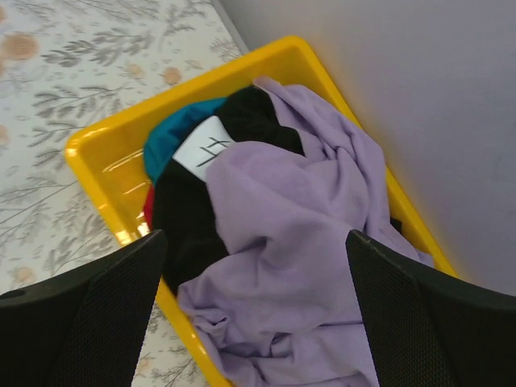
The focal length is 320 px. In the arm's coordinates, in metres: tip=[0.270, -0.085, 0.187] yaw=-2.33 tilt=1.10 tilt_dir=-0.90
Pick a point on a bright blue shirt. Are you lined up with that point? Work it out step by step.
Bright blue shirt: pixel (173, 133)
Going straight down, the gripper lands at: (228, 246)
Offset right in the image ≈ -0.043 m
Offset up in the image ≈ 0.094 m
Image right, in the arm's axes = (cos(yaw), sin(yaw)) = (cos(-2.33), sin(-2.33)) = (-0.688, -0.725)
Image up, in the arm's axes = (-sin(yaw), cos(yaw)) = (0.725, -0.688)
Move = offset right × image right + offset up × image up = -0.043 × (-0.688, -0.725) + 0.094 × (0.725, -0.688) = (0.098, -0.033) m
New position = tip + move = (0.270, -0.085) + (0.098, -0.033) = (0.368, -0.118) m
Distance to move = √(0.098² + (-0.033)²) = 0.103 m
Lined up (within 0.02 m)? 0.103 ≥ 0.02, so no
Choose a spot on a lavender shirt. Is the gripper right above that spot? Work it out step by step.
Lavender shirt: pixel (298, 242)
Going straight down, the gripper lands at: (228, 246)
Offset right in the image ≈ 0.042 m
Offset up in the image ≈ 0.002 m
Image right, in the arm's axes = (cos(yaw), sin(yaw)) = (cos(-2.33), sin(-2.33)) = (-0.688, -0.725)
Image up, in the arm's axes = (-sin(yaw), cos(yaw)) = (0.725, -0.688)
Move = offset right × image right + offset up × image up = 0.042 × (-0.688, -0.725) + 0.002 × (0.725, -0.688) = (-0.027, -0.032) m
New position = tip + move = (0.270, -0.085) + (-0.027, -0.032) = (0.243, -0.117) m
Distance to move = √((-0.027)² + (-0.032)²) = 0.042 m
Lined up (within 0.02 m)? 0.042 ≥ 0.02, so no
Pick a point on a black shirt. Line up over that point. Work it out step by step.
Black shirt: pixel (181, 218)
Going straight down, the gripper lands at: (228, 246)
Offset right in the image ≈ -0.033 m
Offset up in the image ≈ 0.023 m
Image right, in the arm's axes = (cos(yaw), sin(yaw)) = (cos(-2.33), sin(-2.33)) = (-0.688, -0.725)
Image up, in the arm's axes = (-sin(yaw), cos(yaw)) = (0.725, -0.688)
Move = offset right × image right + offset up × image up = -0.033 × (-0.688, -0.725) + 0.023 × (0.725, -0.688) = (0.039, 0.008) m
New position = tip + move = (0.270, -0.085) + (0.039, 0.008) = (0.309, -0.077) m
Distance to move = √(0.039² + 0.008²) = 0.040 m
Lined up before the move (within 0.02 m)? 0.040 ≥ 0.02, so no
